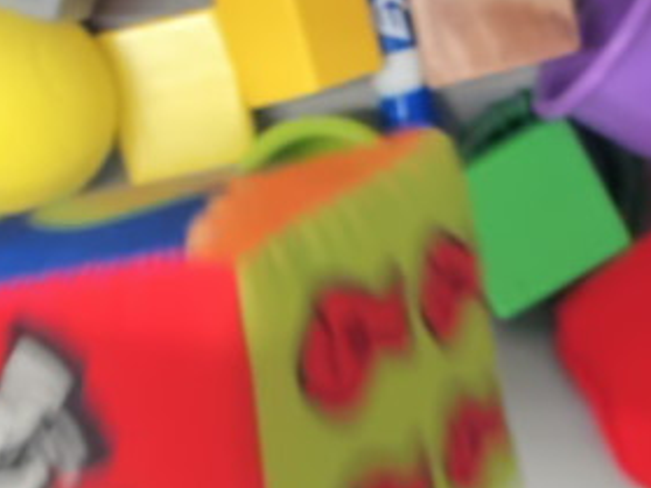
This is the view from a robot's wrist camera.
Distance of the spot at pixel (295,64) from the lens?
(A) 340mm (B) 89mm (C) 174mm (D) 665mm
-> (A)
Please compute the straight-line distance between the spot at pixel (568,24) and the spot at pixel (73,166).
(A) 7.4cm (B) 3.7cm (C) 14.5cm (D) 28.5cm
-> (C)
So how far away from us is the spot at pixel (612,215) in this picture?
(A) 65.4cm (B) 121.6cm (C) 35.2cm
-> (C)
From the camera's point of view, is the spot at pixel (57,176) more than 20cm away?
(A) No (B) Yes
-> (B)
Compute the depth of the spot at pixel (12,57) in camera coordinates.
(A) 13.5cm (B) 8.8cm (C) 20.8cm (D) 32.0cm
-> (D)
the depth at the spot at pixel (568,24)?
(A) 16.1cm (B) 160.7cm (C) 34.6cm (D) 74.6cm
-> (C)
